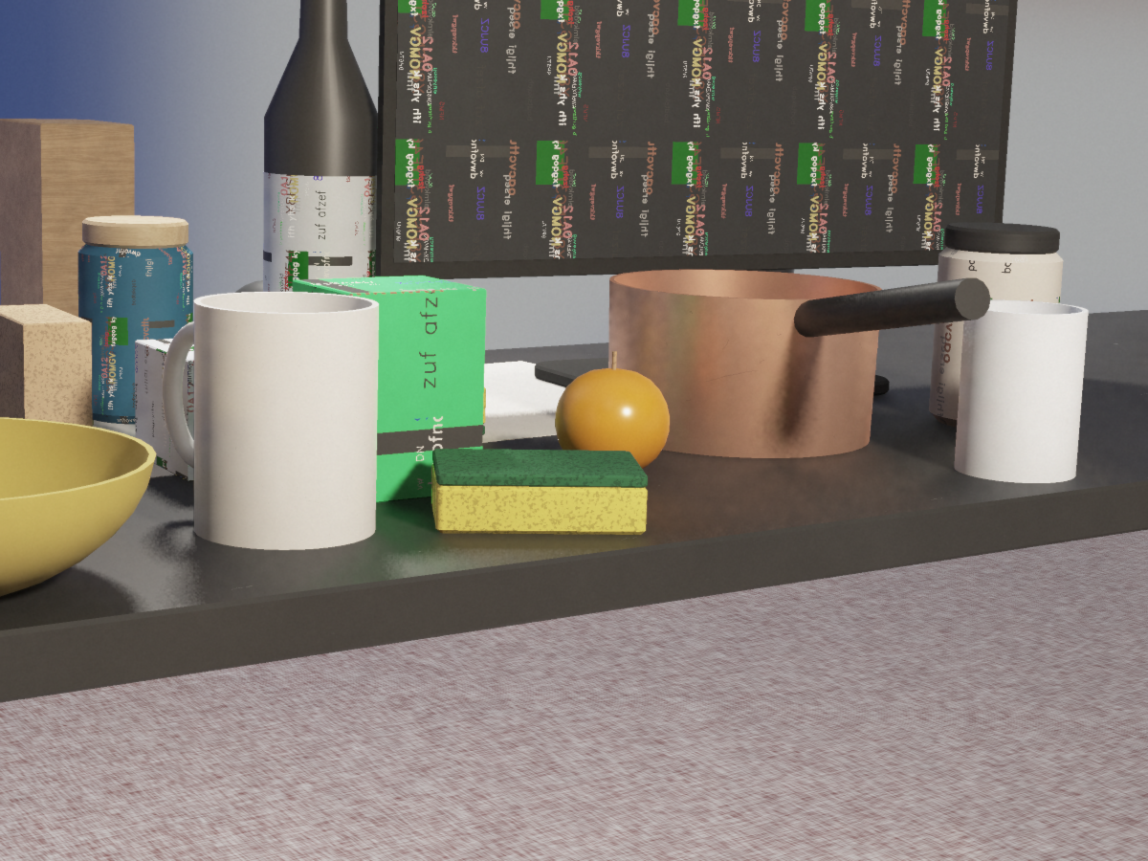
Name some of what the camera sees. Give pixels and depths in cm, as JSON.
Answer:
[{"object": "jar", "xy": [130, 298], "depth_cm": 124.6}]

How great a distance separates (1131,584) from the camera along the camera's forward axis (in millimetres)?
4805

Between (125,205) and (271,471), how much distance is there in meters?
3.723

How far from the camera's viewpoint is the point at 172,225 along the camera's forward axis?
1.255m

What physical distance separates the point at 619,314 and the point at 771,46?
1.031ft

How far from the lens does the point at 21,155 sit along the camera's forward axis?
4514 millimetres

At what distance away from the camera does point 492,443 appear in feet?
4.083

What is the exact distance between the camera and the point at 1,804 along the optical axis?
318.2 cm

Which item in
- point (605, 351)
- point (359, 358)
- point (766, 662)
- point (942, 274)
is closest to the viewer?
point (359, 358)

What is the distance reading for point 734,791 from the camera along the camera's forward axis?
3.343 metres

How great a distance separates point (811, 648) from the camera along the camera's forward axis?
4.185m

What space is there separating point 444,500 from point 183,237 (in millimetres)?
353

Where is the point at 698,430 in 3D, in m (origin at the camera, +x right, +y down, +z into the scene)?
(0.074, 0.000, 1.225)

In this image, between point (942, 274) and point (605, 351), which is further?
point (605, 351)

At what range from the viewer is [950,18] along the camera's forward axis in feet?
5.086

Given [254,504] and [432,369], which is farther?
[432,369]

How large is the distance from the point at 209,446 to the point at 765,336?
1.239ft

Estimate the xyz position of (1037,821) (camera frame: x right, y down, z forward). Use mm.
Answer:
(732, 617, 3255)
